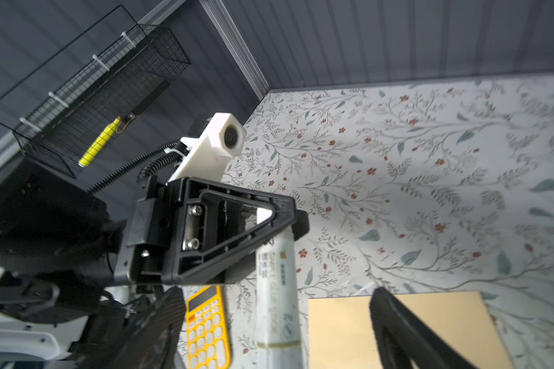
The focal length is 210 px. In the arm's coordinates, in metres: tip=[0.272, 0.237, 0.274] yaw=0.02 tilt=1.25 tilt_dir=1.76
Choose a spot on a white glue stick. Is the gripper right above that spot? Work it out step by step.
White glue stick: at (279, 327)
Spot straight below the gripper: (299, 311)
Offset right in the picture ≈ -0.010 m
Offset up in the picture ≈ -0.007 m
Picture right, in the arm's axes = (cos(yaw), sin(yaw)) = (cos(0.02), sin(0.02)) = (1.000, 0.020)
Picture up, in the arm's axes = (-sin(yaw), cos(yaw)) = (-0.020, 1.000)
Move = offset right × picture right + offset up × picture up = -0.010 × (1.000, 0.020) + (-0.007) × (-0.020, 1.000) = (-0.010, -0.007) m
New position = tip + move = (0.272, 0.237) + (-0.010, -0.007) = (0.262, 0.230) m
Length of the move = √((-0.010)² + (-0.007)²) = 0.012 m
Lined up (within 0.02 m)? 0.012 < 0.02, so yes
